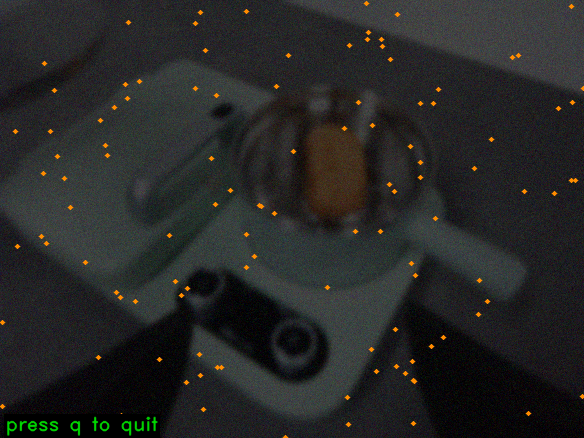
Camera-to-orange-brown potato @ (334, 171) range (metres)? 0.310
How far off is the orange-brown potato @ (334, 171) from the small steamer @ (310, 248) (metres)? 0.063
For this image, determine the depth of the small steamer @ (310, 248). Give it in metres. 0.293
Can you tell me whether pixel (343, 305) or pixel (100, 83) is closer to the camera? pixel (343, 305)
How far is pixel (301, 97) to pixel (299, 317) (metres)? 0.182
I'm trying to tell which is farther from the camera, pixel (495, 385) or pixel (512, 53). pixel (512, 53)
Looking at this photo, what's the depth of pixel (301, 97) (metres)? 0.347
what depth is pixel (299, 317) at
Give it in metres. 0.326
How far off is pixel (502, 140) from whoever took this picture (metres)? 0.526
